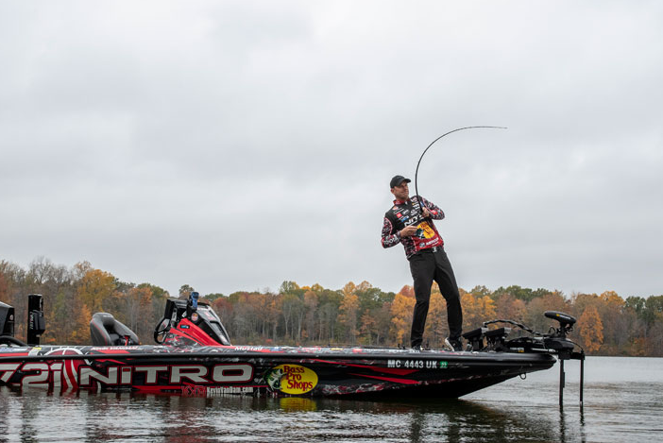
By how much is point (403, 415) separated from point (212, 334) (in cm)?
355

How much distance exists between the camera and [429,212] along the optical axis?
8687 millimetres

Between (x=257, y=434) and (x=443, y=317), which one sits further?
(x=443, y=317)

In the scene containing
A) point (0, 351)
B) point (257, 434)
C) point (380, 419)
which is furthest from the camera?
point (0, 351)

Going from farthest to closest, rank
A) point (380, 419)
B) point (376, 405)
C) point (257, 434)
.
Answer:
1. point (376, 405)
2. point (380, 419)
3. point (257, 434)

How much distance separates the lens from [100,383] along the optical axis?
884cm

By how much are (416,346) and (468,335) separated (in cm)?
65

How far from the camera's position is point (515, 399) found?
956cm

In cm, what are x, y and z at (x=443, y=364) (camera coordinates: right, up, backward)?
(127, -162, -788)

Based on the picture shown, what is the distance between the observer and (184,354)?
839 cm

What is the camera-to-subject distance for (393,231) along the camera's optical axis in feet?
28.9

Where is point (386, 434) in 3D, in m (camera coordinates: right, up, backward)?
(0.44, -1.68, -5.47)

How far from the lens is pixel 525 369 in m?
7.84

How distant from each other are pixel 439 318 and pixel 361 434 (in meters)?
48.2

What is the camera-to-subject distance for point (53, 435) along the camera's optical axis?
200 inches

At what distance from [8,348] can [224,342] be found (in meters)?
3.03

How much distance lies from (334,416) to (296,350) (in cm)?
177

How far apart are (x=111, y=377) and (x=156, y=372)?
65cm

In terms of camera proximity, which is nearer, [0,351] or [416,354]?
[416,354]

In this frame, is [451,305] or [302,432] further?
[451,305]

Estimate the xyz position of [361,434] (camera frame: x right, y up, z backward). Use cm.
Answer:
(23, -167, -542)

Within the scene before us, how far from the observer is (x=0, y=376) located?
9.34 metres

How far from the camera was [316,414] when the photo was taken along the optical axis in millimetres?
6868
